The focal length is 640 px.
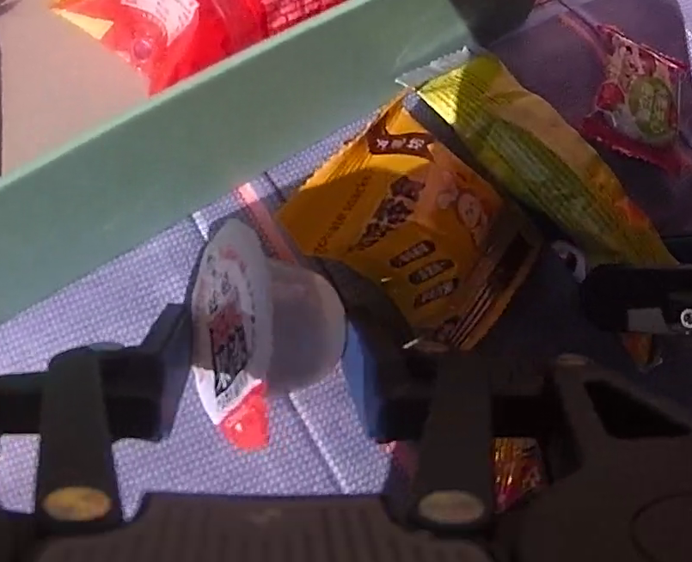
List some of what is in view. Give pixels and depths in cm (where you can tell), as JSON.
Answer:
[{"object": "pale green cardboard box", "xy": [170, 164], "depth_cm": 15.4}, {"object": "small clear plastic jelly cup", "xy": [256, 332]}]

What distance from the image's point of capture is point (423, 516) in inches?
2.59

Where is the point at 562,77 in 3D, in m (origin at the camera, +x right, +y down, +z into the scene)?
(0.084, -0.073, 0.225)

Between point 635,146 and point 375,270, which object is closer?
point 375,270

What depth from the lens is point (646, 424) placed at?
84 mm

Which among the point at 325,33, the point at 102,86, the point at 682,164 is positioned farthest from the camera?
the point at 682,164

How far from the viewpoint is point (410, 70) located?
20.1 centimetres

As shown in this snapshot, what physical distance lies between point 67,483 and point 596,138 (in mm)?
196

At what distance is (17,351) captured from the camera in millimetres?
162

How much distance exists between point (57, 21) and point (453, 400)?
0.653 ft

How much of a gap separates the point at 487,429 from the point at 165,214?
0.393 ft

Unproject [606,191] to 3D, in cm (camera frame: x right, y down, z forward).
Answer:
(7.7, -2.4, 17.6)

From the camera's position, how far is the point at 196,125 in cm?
14.7

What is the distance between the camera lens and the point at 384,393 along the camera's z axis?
0.331ft

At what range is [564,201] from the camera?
0.587ft

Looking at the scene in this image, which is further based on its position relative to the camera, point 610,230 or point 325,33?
point 610,230

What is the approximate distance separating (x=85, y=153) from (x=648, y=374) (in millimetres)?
172

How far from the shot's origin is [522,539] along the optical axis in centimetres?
6.0
